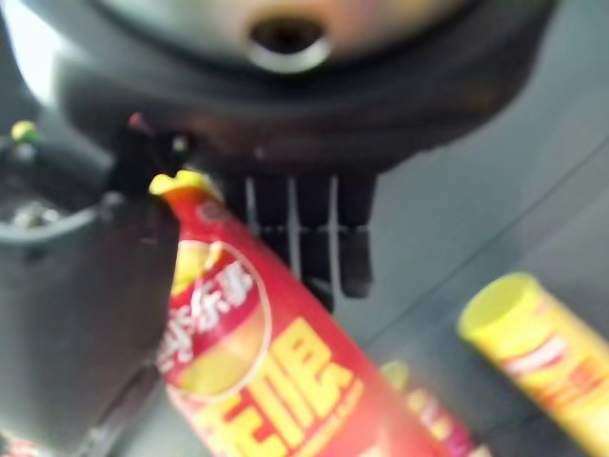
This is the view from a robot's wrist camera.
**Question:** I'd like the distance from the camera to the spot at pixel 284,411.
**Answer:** 8.3 cm

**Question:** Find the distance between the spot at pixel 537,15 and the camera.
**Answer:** 4.2 cm

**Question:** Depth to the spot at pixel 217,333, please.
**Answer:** 8.3 cm

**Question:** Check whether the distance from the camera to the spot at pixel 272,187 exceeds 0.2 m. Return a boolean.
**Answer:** False

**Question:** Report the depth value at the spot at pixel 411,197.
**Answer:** 35.0 cm

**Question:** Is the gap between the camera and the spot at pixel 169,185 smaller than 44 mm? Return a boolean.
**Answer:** False

